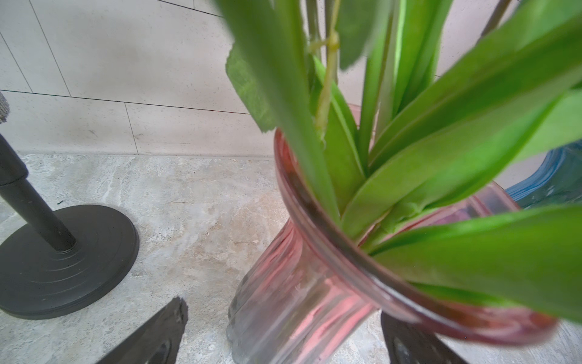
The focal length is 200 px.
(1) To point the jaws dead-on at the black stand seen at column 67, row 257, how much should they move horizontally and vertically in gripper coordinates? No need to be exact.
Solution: Left: 21 centimetres, then down: 6 centimetres
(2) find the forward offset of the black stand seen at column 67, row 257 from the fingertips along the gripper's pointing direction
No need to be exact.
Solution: 9 centimetres
